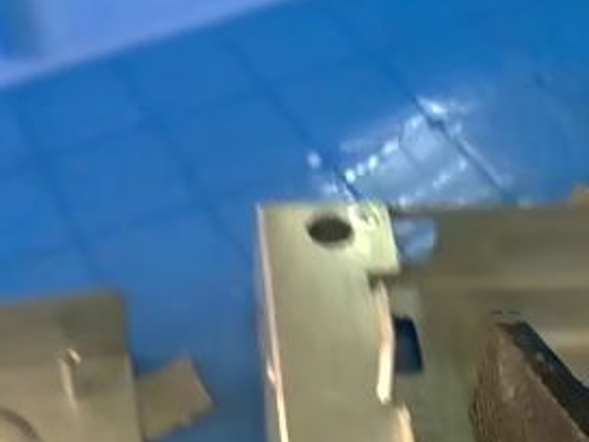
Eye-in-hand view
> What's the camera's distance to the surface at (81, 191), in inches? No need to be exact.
The depth is 9 inches.
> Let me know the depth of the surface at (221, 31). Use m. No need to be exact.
0.27 metres.
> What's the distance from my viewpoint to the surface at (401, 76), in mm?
I'd estimate 257 millimetres.
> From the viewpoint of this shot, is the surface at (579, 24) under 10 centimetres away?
no
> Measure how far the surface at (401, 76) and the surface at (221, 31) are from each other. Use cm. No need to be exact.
Around 5 centimetres, point to point.
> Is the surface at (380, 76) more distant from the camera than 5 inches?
yes
